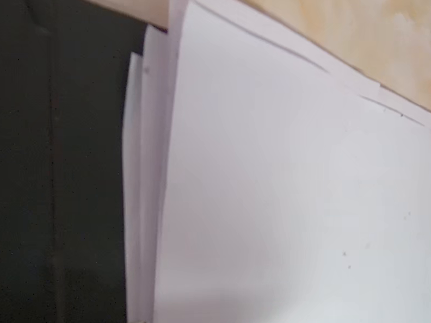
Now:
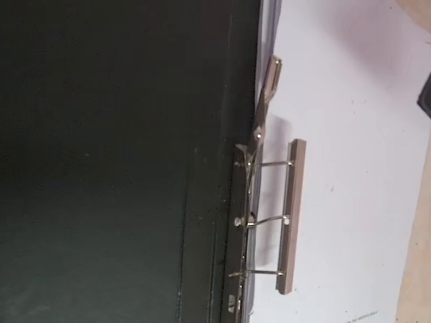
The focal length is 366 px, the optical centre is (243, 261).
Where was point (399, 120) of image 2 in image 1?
out of view
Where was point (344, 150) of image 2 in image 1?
out of view
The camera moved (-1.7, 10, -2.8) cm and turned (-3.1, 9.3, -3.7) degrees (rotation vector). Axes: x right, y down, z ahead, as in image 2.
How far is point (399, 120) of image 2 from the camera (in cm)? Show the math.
Same point in image 1: out of view, so can't triangulate
Estimated depth ≈ 29.5 cm
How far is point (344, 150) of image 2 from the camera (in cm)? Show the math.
Same point in image 1: out of view, so can't triangulate
Estimated depth ≈ 23.8 cm
